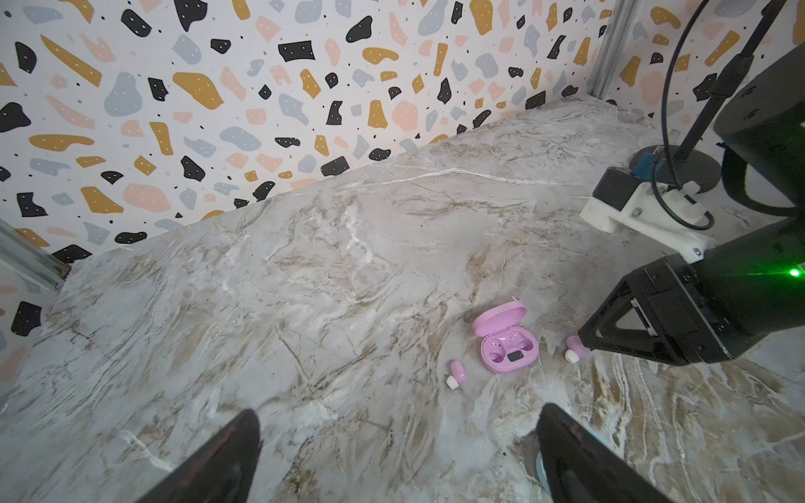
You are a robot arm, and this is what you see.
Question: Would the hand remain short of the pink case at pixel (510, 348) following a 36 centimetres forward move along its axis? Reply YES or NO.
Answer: NO

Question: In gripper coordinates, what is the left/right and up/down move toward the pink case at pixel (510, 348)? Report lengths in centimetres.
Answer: 12 centimetres right / 11 centimetres down

